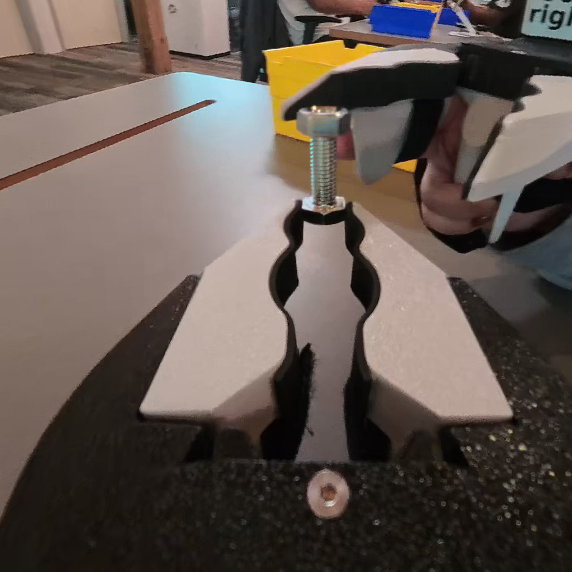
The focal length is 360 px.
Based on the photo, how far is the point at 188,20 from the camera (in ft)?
12.387

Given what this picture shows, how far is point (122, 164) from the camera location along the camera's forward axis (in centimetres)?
39.7

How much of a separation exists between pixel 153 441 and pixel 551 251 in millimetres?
265

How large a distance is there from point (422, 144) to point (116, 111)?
0.501 metres

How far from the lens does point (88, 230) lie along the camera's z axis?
0.304 meters

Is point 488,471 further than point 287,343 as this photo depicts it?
No

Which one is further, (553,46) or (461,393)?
(553,46)

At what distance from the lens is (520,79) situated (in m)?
0.145

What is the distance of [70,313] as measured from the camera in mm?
239

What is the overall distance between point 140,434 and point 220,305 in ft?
0.102

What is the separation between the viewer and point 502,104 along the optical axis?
0.154 m

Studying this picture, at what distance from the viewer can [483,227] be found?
20.6 centimetres

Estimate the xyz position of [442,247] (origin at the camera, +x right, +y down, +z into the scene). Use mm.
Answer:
(138, -35, 302)

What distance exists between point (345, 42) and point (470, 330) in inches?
72.95

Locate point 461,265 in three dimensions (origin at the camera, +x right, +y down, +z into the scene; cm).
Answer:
(14.5, -1.8, 28.4)

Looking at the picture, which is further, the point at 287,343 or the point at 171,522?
the point at 287,343

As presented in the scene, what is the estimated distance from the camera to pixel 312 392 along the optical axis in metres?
0.200
